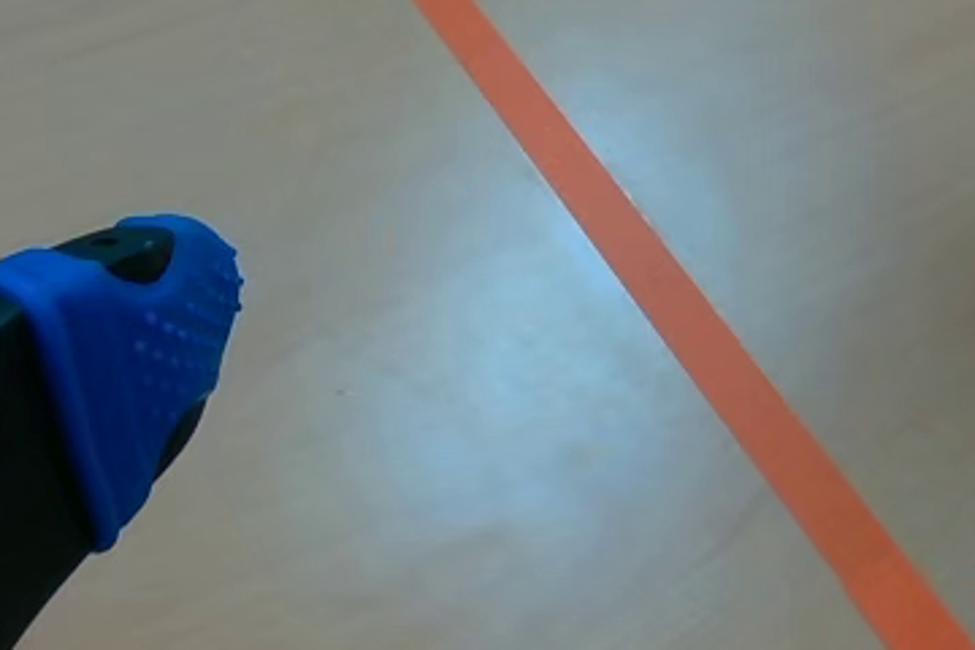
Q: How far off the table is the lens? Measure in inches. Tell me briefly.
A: The camera is at 11.1 in.
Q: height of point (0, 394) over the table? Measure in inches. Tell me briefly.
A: It's 8.1 in up.
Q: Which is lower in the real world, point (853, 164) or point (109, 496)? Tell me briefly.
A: Point (853, 164) is lower.
